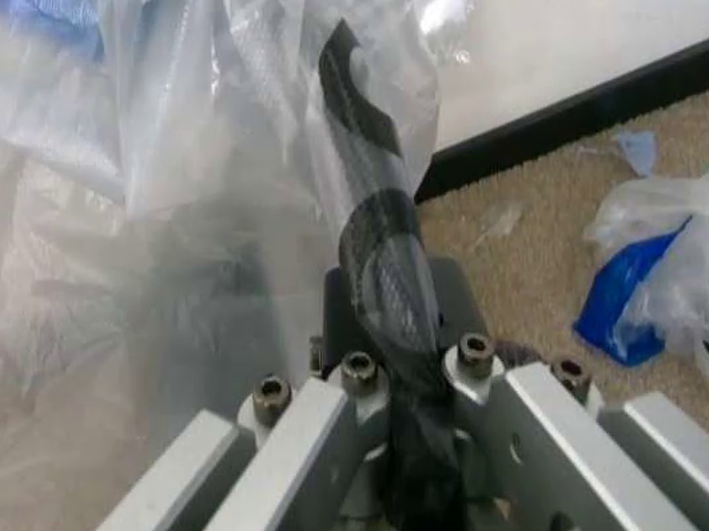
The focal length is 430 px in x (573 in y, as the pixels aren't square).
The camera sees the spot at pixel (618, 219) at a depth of 15.3 in.
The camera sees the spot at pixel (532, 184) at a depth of 20.3 in.
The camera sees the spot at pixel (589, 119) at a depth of 19.8 in.
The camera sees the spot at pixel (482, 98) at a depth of 18.9 in.
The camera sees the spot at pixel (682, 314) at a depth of 13.1 in.
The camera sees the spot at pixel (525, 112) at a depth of 19.6 in.
